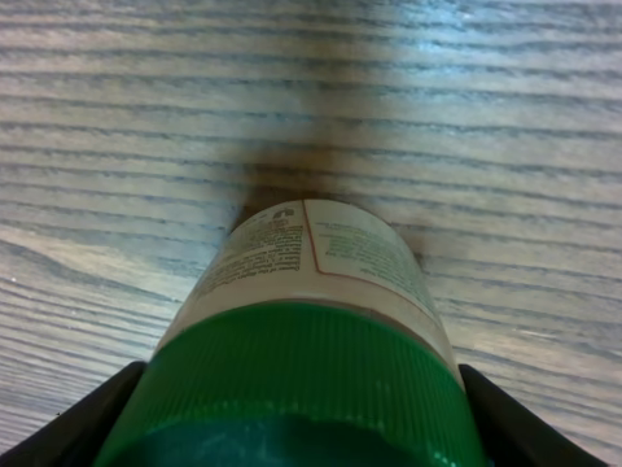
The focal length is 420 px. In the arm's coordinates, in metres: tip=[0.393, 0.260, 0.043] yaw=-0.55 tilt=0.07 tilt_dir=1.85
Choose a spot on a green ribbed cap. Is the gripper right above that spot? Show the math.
Green ribbed cap: pixel (297, 376)
Going straight down, the gripper lands at: (313, 283)
Offset right in the picture ≈ 0.001 m
Offset up in the picture ≈ 0.025 m, ignoring height (the point only appears below the landing spot because of the viewpoint)
Picture right, in the arm's axes = (cos(yaw), sin(yaw)) = (cos(-0.55), sin(-0.55)) = (0.853, -0.523)
Picture up, in the arm's axes = (-sin(yaw), cos(yaw)) = (0.523, 0.853)
Move = offset right × picture right + offset up × picture up = 0.001 × (0.853, -0.523) + 0.025 × (0.523, 0.853) = (0.014, 0.021) m
Target = tip + move = (0.393, 0.260) + (0.014, 0.021) = (0.407, 0.281) m
Distance to move = √(0.014² + 0.021²) = 0.025 m
Lined up (within 0.02 m)? 0.025 ≥ 0.02, so no
